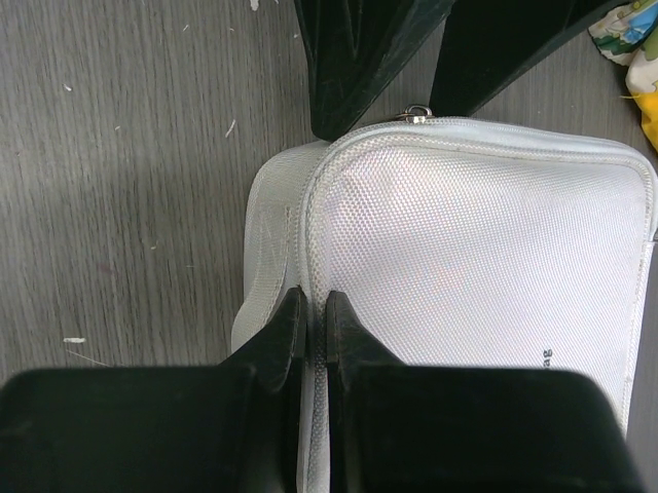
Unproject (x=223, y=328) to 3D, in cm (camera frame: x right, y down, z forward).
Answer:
(-5.3, 4.1, 21.5)

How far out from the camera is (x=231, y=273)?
0.699 ft

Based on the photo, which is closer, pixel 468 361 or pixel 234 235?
pixel 468 361

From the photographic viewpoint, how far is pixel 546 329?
0.641ft

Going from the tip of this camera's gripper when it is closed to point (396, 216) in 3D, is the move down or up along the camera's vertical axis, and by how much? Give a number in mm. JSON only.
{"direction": "up", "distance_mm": 30}

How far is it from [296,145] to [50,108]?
0.112 m

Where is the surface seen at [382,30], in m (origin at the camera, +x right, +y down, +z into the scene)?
(0.018, -0.065, 0.119)

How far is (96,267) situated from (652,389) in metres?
0.553

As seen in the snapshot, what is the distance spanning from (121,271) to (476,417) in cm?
19.0

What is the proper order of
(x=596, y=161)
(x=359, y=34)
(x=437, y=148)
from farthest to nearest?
1. (x=596, y=161)
2. (x=437, y=148)
3. (x=359, y=34)

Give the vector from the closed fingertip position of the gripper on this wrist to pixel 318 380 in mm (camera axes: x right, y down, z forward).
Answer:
(0, 27, -11)

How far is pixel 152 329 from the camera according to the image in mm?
198

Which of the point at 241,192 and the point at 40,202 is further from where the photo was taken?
the point at 241,192

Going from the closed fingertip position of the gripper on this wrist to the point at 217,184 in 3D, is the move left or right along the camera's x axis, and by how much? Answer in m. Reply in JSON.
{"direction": "left", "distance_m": 0.051}

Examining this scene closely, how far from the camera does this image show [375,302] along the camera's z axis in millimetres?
151

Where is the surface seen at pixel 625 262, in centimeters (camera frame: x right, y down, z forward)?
(16.3, 0.6, 21.5)

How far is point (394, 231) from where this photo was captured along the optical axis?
146 millimetres

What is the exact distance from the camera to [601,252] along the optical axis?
20.3 cm

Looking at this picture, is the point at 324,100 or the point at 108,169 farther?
the point at 108,169

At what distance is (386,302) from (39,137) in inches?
6.24

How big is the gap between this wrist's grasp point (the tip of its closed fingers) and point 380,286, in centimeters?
2.4

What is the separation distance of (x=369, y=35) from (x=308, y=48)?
0.030m

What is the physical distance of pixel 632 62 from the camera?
319 mm

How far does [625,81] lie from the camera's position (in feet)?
1.097

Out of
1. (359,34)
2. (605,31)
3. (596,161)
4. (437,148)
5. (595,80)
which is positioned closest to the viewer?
(359,34)

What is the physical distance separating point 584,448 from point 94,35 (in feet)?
0.700

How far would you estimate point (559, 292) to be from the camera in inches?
7.65
